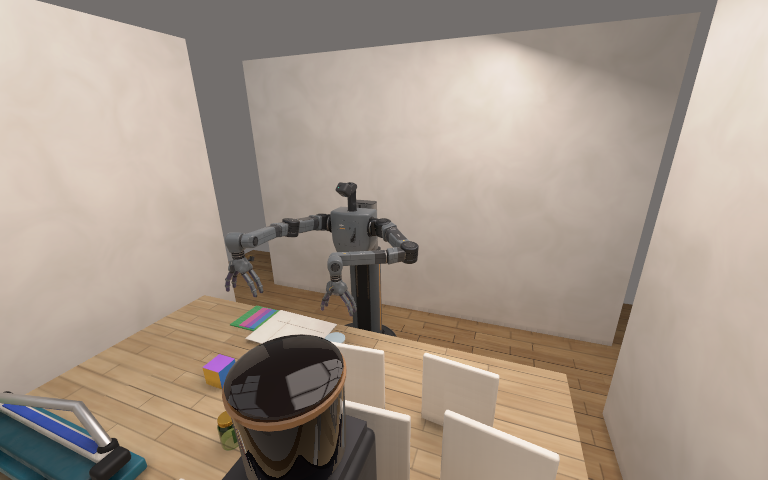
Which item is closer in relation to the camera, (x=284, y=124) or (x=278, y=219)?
(x=284, y=124)

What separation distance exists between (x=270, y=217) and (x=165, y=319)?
1913mm

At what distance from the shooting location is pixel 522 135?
260.7 cm

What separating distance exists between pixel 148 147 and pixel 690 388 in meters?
3.334

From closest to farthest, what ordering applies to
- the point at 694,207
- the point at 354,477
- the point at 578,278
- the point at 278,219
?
1. the point at 354,477
2. the point at 694,207
3. the point at 578,278
4. the point at 278,219

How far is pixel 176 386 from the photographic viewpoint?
5.002 feet

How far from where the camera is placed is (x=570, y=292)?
286.6 centimetres

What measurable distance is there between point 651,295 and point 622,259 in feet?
3.499

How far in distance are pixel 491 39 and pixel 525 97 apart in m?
0.514

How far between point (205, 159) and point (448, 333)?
269.0cm

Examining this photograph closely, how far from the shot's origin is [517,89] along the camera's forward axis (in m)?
2.518

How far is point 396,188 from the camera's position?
313.5 centimetres

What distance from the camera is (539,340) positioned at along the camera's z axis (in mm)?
2983

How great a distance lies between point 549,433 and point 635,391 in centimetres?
90.5

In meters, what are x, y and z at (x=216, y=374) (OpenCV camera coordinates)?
(-0.771, 0.619, 1.478)

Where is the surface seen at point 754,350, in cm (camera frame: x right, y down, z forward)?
(117.2, 35.0, 101.6)

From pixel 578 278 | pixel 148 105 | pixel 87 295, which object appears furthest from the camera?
pixel 578 278

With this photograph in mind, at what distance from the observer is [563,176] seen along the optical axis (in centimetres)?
259.7

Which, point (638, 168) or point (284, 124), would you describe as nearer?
point (638, 168)

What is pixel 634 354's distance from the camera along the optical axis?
1840 millimetres

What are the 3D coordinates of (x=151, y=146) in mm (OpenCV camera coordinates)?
(-1669, -671, 2305)

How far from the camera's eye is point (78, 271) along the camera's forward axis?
6.497 ft

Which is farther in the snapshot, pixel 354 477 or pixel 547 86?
pixel 547 86
